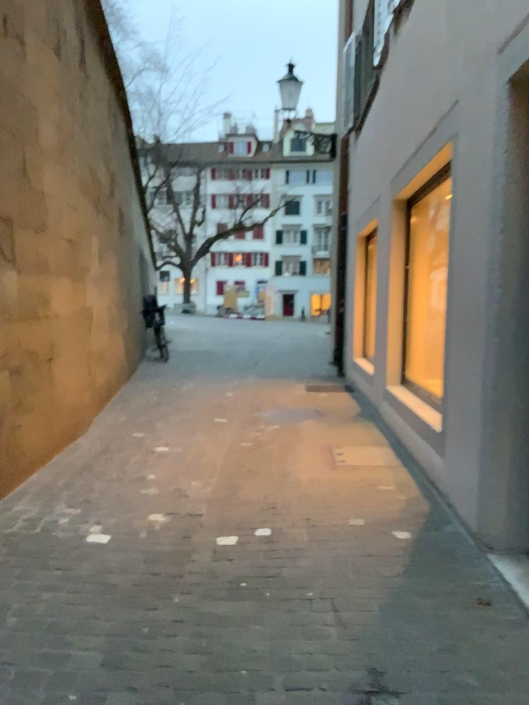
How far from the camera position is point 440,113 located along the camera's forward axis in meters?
4.00

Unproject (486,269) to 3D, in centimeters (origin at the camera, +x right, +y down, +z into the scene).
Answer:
(101, -38, 321)

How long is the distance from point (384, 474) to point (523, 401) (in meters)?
1.61

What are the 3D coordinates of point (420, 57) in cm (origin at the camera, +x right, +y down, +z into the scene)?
(103, -194, 470)

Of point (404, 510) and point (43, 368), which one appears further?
point (43, 368)

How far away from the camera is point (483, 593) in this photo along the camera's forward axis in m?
2.79

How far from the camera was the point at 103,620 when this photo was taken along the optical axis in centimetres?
261

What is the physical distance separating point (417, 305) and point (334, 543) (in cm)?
165

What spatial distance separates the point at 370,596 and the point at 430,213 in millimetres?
2297

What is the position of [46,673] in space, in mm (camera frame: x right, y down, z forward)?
(-699, 1029, 2247)

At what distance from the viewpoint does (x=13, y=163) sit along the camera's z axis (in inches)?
171

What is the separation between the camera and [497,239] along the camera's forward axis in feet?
10.4

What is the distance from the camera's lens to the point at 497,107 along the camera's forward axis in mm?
3100

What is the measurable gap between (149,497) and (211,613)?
1.53 meters

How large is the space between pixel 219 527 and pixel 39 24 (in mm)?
3719

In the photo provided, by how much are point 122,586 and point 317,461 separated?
88.8 inches

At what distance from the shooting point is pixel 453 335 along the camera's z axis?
3.37m

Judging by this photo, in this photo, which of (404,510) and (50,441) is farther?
(50,441)

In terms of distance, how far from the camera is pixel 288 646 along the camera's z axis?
2.41 m

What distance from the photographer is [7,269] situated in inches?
164
